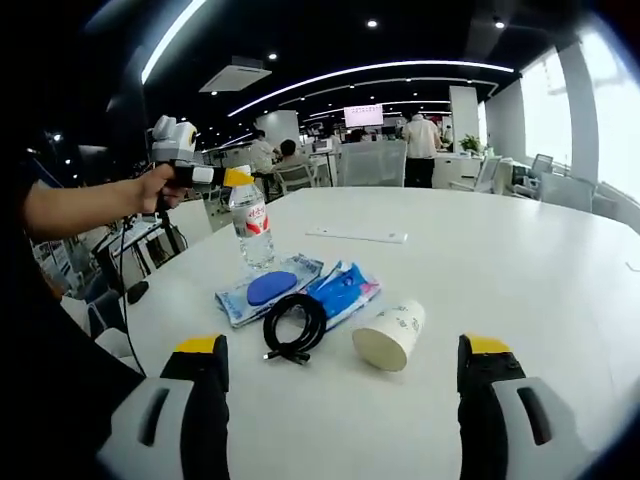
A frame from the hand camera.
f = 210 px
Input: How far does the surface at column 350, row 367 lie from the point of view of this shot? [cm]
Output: about 24.6 centimetres
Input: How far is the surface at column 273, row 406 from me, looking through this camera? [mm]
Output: about 199 millimetres
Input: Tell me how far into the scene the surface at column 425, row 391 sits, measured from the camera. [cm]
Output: about 19.4 centimetres
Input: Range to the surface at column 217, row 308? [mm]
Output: about 379 millimetres
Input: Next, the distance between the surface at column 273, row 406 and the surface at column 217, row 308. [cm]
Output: about 25.6 centimetres
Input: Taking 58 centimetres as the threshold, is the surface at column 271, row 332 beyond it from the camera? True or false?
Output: false
